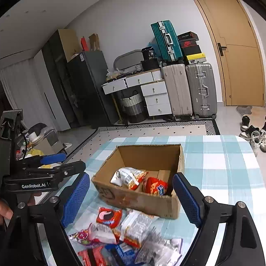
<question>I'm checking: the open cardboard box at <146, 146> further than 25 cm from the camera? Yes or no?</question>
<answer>yes</answer>
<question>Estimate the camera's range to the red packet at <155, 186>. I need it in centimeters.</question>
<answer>around 25 cm</answer>
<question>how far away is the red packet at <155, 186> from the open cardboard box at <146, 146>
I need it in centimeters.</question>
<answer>around 12 cm</answer>
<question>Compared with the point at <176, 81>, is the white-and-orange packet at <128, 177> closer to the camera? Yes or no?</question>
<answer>yes</answer>
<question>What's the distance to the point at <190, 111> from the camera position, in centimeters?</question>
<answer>around 156 cm</answer>
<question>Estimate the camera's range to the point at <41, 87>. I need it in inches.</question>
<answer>around 99 in</answer>
